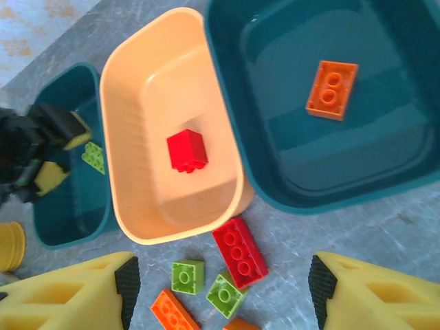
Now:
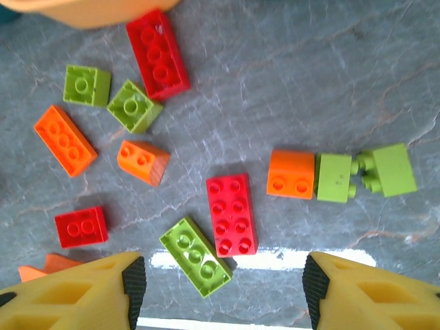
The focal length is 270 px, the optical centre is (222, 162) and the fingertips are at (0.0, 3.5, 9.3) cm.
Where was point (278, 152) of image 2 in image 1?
out of view
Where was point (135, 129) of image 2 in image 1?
[231, 315]
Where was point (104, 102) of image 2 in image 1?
[202, 286]
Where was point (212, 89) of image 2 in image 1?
[287, 271]
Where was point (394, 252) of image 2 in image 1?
out of view
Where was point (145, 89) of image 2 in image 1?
[233, 281]
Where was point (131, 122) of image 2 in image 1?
[226, 310]
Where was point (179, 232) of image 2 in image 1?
out of view
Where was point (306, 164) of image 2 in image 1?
out of view
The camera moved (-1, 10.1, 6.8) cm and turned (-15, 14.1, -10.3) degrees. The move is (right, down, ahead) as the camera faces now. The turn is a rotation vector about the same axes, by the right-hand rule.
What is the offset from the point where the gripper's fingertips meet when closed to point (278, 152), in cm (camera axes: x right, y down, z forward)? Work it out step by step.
Match in image 1: out of view, so can't triangulate
Depth ≈ 20.7 cm
Right of the camera = (x - centre x) * depth / focal length = (278 - 222) * 20.7 / 270 = 4.3 cm
Down from the camera = (y - centre y) * depth / focal length = (152 - 162) * 20.7 / 270 = -0.8 cm
Offset = (right, down, depth) - fingertips = (4.3, -0.8, 20.7) - (0.0, 3.5, 9.3) = (4.3, -4.3, 11.4) cm
Between the fingers? no
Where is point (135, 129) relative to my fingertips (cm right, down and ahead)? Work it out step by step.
Match in image 1: (231, 315)
Lens distortion: small
With the camera's turn undone = (231, 315) rotated by (15, -14.1, 10.3) degrees = (146, 229)
Parallax in y = 229 - 129 = 100 px
Pixels from centre = 229 - 162 = 67 px
Depth = (focal length * move down - pixels from centre * move ahead) / parallax = (270 * 10.1 - 67 * 6.8) / 100 = (2727 - 455.6) / 100 = 2271.4 / 100 = 22.7 cm
Right of the camera = (x - centre x) * depth / focal length = (135 - 222) * 22.7 / 270 = -7.3 cm
Down from the camera = (y - centre y) * depth / focal length = (129 - 162) * 22.7 / 270 = -2.8 cm
Offset = (right, down, depth) - fingertips = (-7.3, -2.8, 22.7) - (0.0, 3.5, 9.3) = (-7.3, -6.3, 13.4) cm
Between the fingers? no
